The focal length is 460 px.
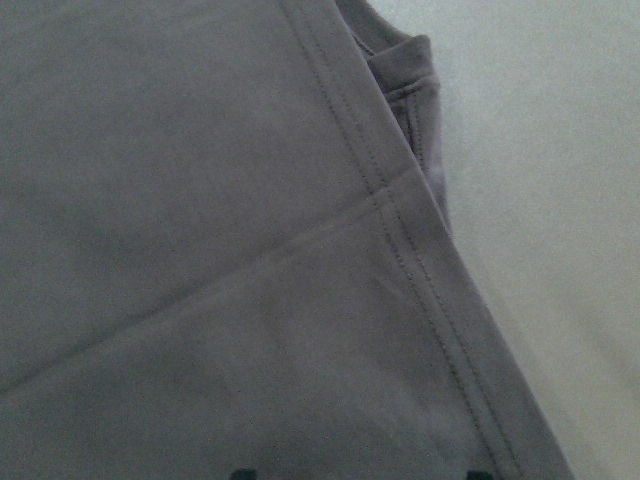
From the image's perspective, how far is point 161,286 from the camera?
0.181m

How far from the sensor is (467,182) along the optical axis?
17.9 centimetres

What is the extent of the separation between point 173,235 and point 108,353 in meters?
0.051

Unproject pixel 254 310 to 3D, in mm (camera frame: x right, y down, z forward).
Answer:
(-25, 27, 175)

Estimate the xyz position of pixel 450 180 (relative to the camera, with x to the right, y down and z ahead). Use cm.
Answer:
(5.0, -2.3, 18.0)

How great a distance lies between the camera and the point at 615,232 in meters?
0.169

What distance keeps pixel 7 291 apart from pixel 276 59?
0.483ft

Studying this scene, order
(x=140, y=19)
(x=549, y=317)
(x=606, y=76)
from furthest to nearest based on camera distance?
(x=140, y=19) > (x=606, y=76) > (x=549, y=317)

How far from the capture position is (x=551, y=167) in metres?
0.177

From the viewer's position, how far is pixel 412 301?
0.170m

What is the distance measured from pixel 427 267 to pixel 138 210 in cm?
11.8

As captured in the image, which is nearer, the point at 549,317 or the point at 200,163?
the point at 549,317

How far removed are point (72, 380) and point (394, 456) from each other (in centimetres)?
12.2

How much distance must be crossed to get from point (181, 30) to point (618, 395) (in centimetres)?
22.7

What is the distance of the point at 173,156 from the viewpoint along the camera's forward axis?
0.195 m

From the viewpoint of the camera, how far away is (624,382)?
156mm

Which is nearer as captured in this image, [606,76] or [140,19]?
[606,76]

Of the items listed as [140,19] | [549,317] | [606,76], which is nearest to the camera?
[549,317]

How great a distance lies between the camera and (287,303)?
17.4cm

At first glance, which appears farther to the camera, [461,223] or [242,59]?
[242,59]

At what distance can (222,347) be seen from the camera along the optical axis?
172 mm

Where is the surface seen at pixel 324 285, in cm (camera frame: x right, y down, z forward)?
(0.1, 1.8, 17.4)

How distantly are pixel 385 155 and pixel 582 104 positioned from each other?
8.0 centimetres
